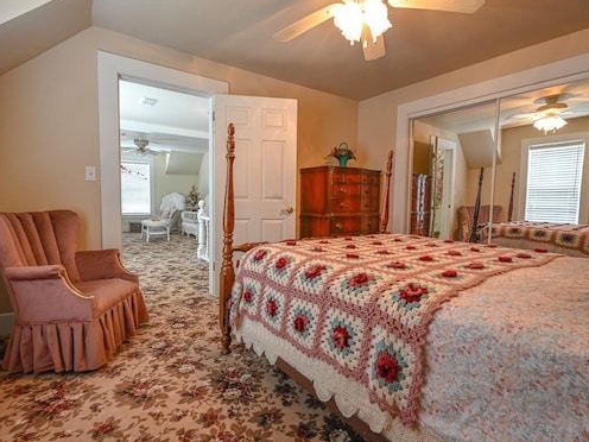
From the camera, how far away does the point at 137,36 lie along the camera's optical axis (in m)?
2.47

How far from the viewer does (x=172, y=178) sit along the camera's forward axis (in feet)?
29.0

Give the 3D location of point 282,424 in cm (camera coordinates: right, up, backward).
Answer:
(-6, -96, -140)

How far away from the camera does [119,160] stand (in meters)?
2.48

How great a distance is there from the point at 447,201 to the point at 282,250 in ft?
8.47

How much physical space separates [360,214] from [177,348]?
2460 mm

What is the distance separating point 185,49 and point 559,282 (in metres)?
3.14

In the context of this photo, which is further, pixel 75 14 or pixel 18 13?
pixel 75 14

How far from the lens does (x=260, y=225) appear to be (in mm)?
3100

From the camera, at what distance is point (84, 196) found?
2.38 meters

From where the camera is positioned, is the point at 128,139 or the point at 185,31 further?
the point at 128,139

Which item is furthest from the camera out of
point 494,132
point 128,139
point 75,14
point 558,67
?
point 128,139

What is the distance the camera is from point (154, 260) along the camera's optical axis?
4.79 m

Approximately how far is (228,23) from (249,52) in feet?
1.57

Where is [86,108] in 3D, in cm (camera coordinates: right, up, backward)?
(-168, 91, -235)

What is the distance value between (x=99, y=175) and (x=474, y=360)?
109 inches

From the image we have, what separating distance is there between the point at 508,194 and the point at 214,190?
9.52 ft

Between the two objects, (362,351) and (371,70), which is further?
(371,70)

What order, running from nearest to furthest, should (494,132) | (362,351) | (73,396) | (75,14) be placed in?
(362,351) < (73,396) < (75,14) < (494,132)

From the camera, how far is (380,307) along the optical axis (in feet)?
3.41

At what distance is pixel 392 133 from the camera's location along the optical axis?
373 cm

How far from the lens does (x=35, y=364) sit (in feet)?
5.59

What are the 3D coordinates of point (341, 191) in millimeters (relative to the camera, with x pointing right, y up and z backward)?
(543, 343, -3417)
